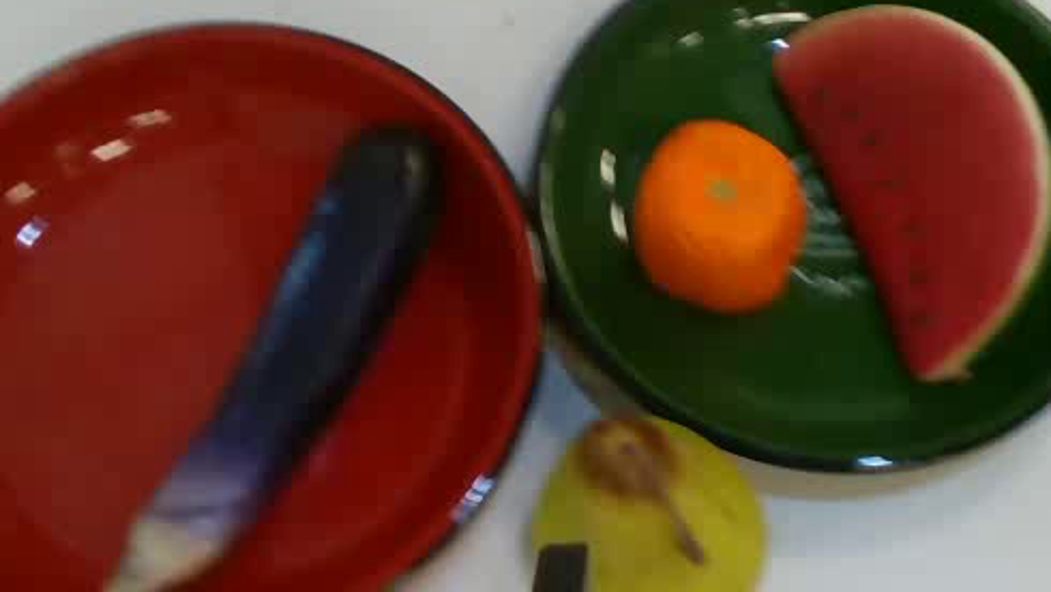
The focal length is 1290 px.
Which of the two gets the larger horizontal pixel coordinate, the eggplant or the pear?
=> The pear
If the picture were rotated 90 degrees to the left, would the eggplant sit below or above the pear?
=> Below
